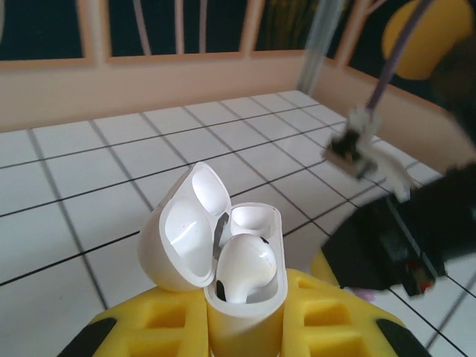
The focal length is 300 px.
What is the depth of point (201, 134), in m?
0.589
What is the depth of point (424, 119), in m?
0.699
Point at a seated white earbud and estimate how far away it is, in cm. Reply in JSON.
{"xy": [247, 260], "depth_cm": 7.1}
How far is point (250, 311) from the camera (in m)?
0.067
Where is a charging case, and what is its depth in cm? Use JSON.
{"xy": [175, 241], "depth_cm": 7.2}
